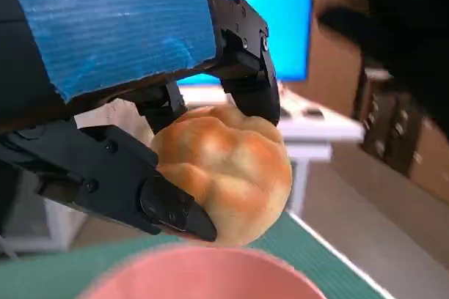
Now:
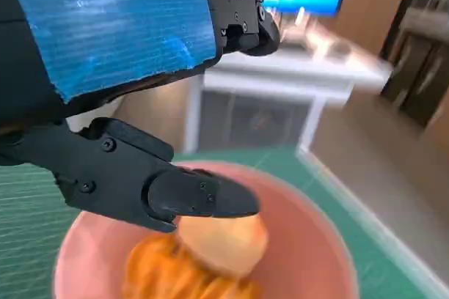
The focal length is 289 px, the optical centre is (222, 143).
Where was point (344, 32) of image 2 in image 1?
[314, 97]
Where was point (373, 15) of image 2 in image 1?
[340, 77]
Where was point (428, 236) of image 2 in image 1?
[438, 290]
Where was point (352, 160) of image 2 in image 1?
[344, 214]
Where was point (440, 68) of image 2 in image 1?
[409, 119]
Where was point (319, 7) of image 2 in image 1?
[290, 74]
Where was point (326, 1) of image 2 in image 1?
[295, 68]
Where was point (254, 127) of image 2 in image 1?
hidden
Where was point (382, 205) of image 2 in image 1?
[383, 260]
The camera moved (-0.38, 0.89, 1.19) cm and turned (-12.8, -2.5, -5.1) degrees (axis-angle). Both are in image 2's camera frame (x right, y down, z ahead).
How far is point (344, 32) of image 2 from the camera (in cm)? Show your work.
In image 1: (314, 97)
Lens distortion: small
Without the rotation = (314, 97) rotated by (12.8, 2.5, 5.1) degrees = (341, 36)
Disparity in y = 36 - 32 = 4 px, too small to triangulate
Depth: about 317.5 cm
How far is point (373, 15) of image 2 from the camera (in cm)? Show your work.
In image 1: (340, 77)
Lens distortion: small
Without the rotation = (340, 77) rotated by (12.8, 2.5, 5.1) degrees = (374, 15)
Disparity in x = 374 - 373 = 1 px, too small to triangulate
Depth: about 294.1 cm
